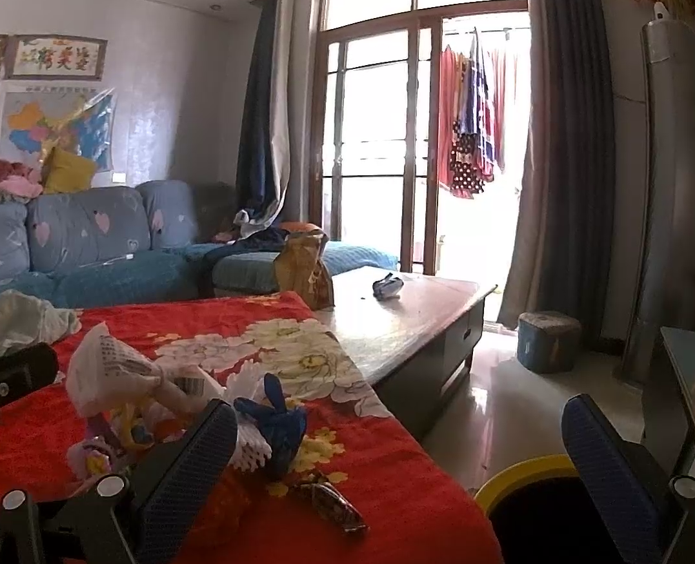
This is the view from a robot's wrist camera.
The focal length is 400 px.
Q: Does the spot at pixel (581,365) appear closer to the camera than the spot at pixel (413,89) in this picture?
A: yes
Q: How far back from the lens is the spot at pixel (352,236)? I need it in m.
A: approximately 3.05 metres
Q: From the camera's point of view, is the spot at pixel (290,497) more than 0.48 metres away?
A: no
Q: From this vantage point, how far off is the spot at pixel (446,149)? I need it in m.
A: approximately 2.77 metres
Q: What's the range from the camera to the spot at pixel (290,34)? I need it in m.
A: approximately 2.79 metres
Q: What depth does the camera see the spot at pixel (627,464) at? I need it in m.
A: approximately 0.07 metres
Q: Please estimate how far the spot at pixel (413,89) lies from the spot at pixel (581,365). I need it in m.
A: approximately 2.04 metres
